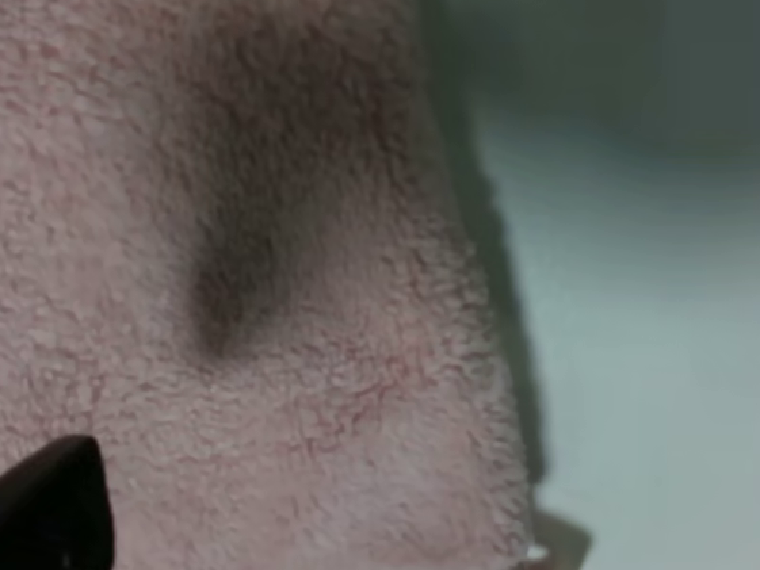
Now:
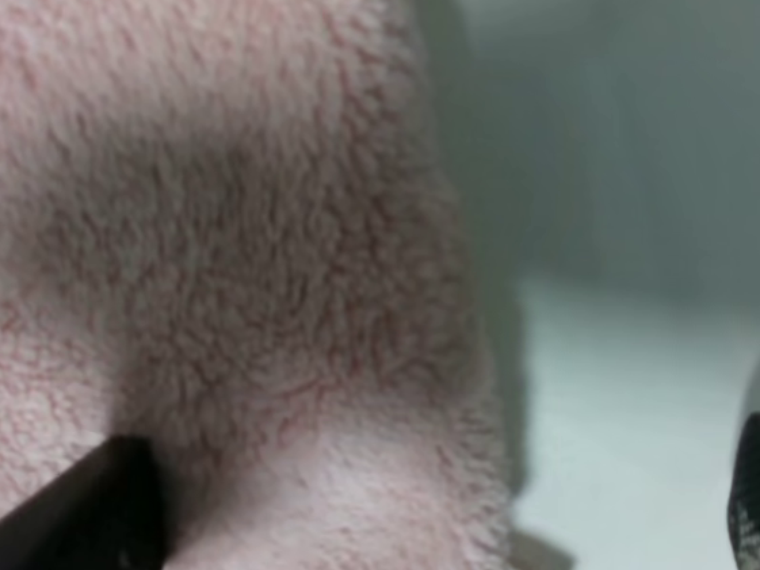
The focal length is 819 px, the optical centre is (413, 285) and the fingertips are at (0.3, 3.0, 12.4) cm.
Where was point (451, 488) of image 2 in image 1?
[481, 464]
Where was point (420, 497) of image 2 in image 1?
[458, 473]
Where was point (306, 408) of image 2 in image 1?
[372, 403]
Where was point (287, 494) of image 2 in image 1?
[360, 474]
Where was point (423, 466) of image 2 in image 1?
[459, 447]
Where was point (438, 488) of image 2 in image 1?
[471, 465]
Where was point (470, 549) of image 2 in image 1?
[498, 514]
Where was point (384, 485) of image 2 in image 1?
[431, 465]
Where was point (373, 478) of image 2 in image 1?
[423, 460]
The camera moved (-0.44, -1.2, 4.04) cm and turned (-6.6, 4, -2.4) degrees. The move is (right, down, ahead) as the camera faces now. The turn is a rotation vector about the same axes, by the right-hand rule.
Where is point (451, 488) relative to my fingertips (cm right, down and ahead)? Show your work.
Match in image 1: (481, 464)
Lens distortion: small
Corrected for the turn = (481, 464) rotated by (6.6, -4, 2.4) degrees = (417, 368)
Parallax in y = 368 - 488 = -120 px
Pixels from centre = 368 - 285 = 83 px
Depth = (focal length * move down - pixels from centre * move ahead) / parallax = (819 * (-1.2) - 83 * 4.04) / (-120) = (-982.8 - 335.32) / (-120) = -1318.12 / (-120) = 11.0 cm
Right of the camera = (x - centre x) * depth / focal length = (451 - 413) * 11.0 / 819 = 0.5 cm
Down from the camera = (y - centre y) * depth / focal length = (488 - 285) * 11.0 / 819 = 2.7 cm
Offset = (right, down, depth) - fingertips = (0.5, 2.7, 11.0) - (0.3, 3.0, 12.4) = (0.2, -0.3, -1.4) cm
Is that point where the fingertips would close? yes
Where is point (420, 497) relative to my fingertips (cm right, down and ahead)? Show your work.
Match in image 1: (458, 473)
Lens distortion: small
Corrected for the turn = (458, 473) rotated by (6.6, -4, 2.4) degrees = (395, 376)
Parallax in y = 376 - 497 = -121 px
Pixels from centre = 376 - 285 = 91 px
Depth = (focal length * move down - pixels from centre * move ahead) / parallax = (819 * (-1.2) - 91 * 4.04) / (-121) = (-982.8 - 367.64) / (-121) = -1350.44 / (-121) = 11.2 cm
Right of the camera = (x - centre x) * depth / focal length = (420 - 413) * 11.2 / 819 = 0.1 cm
Down from the camera = (y - centre y) * depth / focal length = (497 - 285) * 11.2 / 819 = 2.9 cm
Offset = (right, down, depth) - fingertips = (0.1, 2.9, 11.2) - (0.3, 3.0, 12.4) = (-0.2, -0.1, -1.2) cm
Is that point where the fingertips would close? yes
